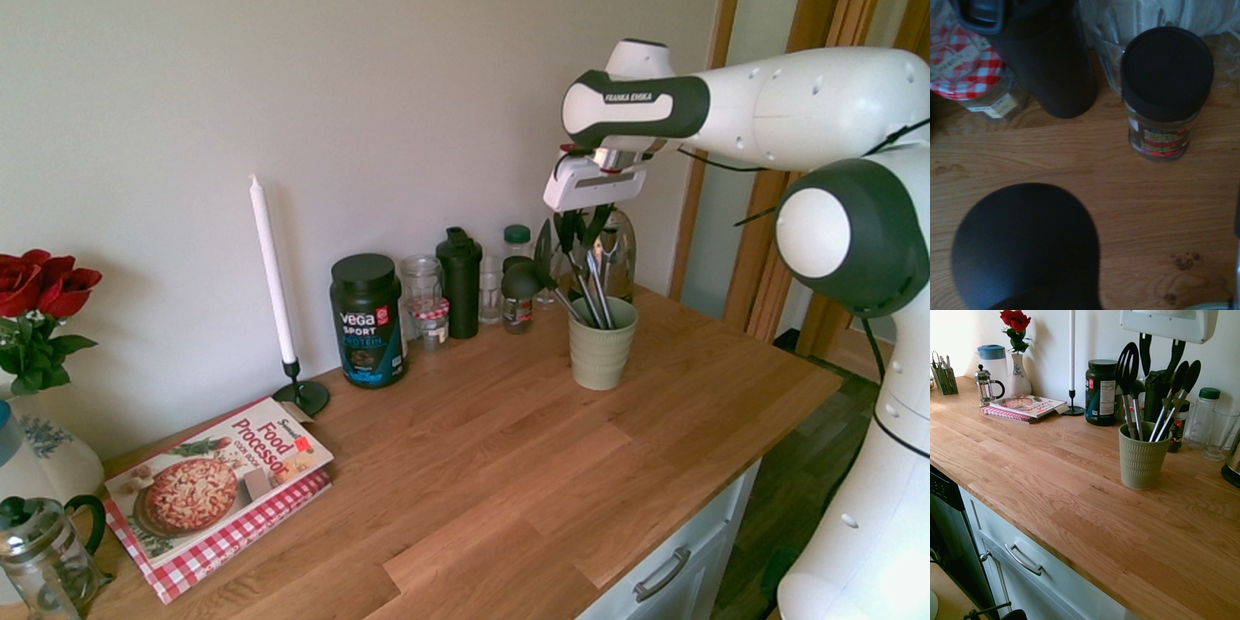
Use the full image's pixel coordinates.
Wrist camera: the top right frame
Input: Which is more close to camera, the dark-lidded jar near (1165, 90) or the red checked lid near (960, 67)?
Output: The dark-lidded jar
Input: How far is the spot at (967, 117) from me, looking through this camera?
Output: 46.6 centimetres
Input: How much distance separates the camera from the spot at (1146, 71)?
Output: 27.5 centimetres
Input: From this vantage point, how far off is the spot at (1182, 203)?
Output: 41.1 centimetres
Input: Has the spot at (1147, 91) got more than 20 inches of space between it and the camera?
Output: No
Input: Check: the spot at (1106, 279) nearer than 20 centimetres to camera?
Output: No
